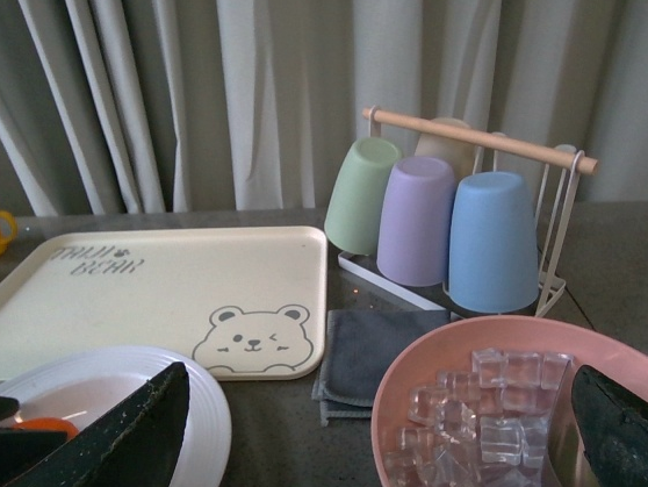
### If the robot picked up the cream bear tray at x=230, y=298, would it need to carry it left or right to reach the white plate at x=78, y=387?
left

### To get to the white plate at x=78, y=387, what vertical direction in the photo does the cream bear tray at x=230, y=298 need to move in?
down

